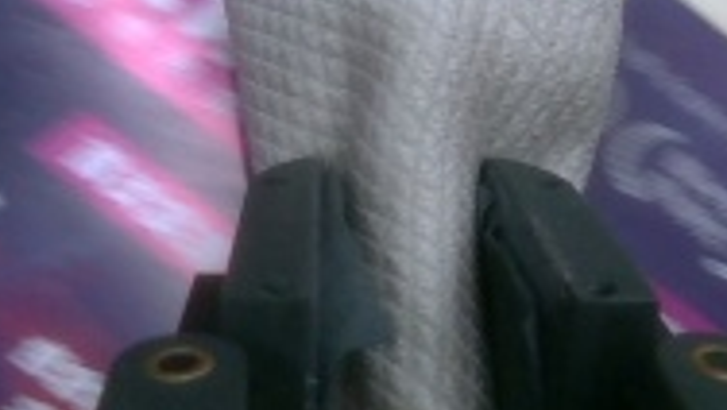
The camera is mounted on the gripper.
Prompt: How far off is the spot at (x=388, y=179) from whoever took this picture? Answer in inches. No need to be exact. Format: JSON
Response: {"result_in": 4}

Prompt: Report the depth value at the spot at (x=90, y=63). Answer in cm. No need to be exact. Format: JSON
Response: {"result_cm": 12}

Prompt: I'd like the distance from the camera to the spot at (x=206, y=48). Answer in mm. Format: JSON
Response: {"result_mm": 125}

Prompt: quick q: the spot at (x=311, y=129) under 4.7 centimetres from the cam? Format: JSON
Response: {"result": false}

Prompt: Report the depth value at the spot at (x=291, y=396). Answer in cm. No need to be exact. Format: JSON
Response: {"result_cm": 7}

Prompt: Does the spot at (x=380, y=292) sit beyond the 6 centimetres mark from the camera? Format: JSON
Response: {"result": true}

